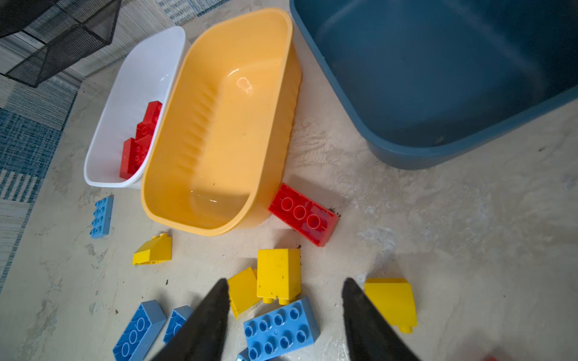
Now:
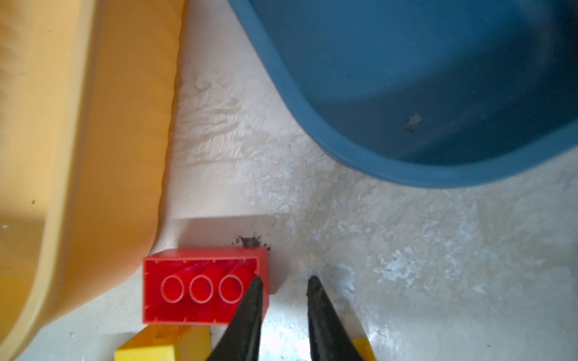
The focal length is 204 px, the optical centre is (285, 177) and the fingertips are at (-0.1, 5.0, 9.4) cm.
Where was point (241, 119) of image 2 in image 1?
[327, 142]
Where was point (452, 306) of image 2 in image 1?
[472, 264]
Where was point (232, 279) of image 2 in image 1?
[316, 217]
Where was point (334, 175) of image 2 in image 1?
[384, 173]
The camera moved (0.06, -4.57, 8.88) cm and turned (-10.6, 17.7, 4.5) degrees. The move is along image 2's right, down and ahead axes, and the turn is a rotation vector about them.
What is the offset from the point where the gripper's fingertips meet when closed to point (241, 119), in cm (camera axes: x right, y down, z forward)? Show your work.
Match in image 1: (327, 142)
Lens distortion: small
Corrected for the turn = (327, 142) rotated by (10.6, -17.7, -4.5) degrees = (259, 101)
Disparity in x = 259 - 241 = 18 px
Pixels from centre = 259 - 285 = -26 px
Depth = (focal length × move right - pixels from centre × move ahead) / disparity = (204 × 0.06 - (-26) × 8.88) / 18 = (12.24 - (-230.88)) / 18 = 243.12 / 18 = 13.5 cm
Right of the camera ≈ -2.9 cm
Down from the camera ≈ -3.6 cm
From the fingertips = (right, down, depth) - fingertips = (-2.9, -3.6, 13.5) - (-0.1, 5.0, 9.4) = (-2.8, -8.6, 4.1) cm
If I closed now, would that point be between the fingertips? no
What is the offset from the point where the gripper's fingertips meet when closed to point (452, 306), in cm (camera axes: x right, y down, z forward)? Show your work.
Match in image 1: (472, 264)
Lens distortion: small
Corrected for the turn = (472, 264) rotated by (10.6, -17.7, -4.5) degrees = (377, 201)
Disparity in y = 201 - 306 = -105 px
Pixels from centre = 201 - 177 = 24 px
Depth = (focal length × move down - pixels from centre × move ahead) / disparity = (204 × (-4.57) - 24 × 8.88) / (-105) = (-932.28 - 213.12) / (-105) = -1145.4 / (-105) = 10.9 cm
Right of the camera ≈ 9.0 cm
Down from the camera ≈ 6.5 cm
From the fingertips = (right, down, depth) - fingertips = (9.0, 6.5, 10.9) - (-0.1, 5.0, 9.4) = (9.1, 1.5, 1.5) cm
If I closed now, would that point be between the fingertips? no
